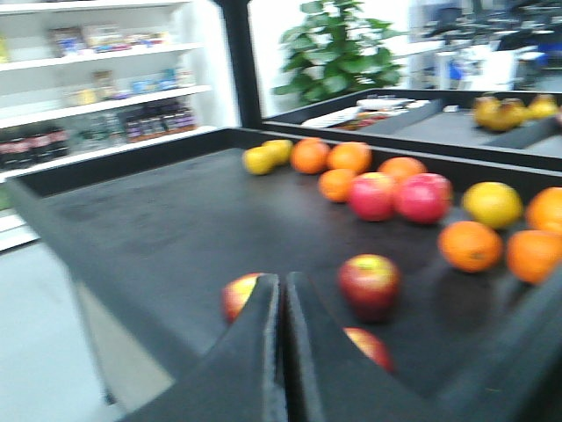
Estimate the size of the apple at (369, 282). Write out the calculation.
Actual span ≈ 8.2 cm
Edge pixels: (369, 254), (369, 322)
Span in the image = 322 − 254 = 68 px
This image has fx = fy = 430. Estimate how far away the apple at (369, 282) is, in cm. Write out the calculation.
Distance = focal length × actual span ÷ span in the image = 430 × 8.2 ÷ 68 = 51.9 cm
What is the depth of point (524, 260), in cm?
57.9
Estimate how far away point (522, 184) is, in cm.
83.3
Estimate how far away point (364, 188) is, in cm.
80.7
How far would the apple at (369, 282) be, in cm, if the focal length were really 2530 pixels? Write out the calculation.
Distance = focal length × actual span ÷ span in the image = 2530 × 8.2 ÷ 68 = 305.1 cm
